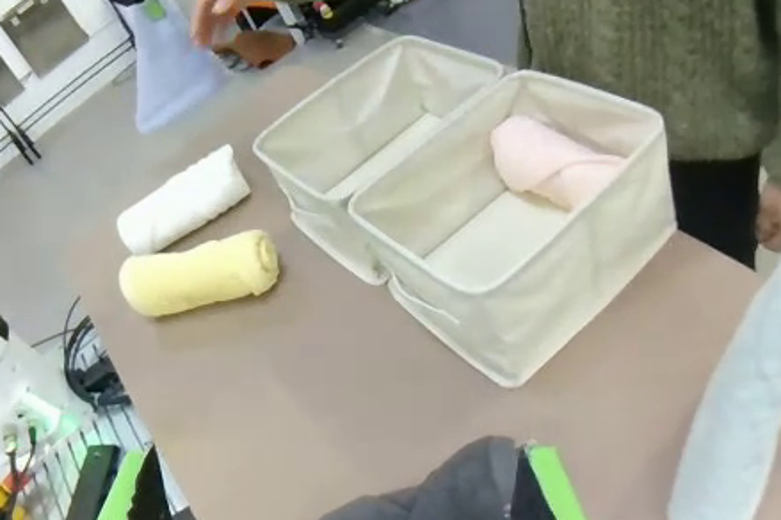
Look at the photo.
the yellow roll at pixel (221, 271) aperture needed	7.2 centimeters
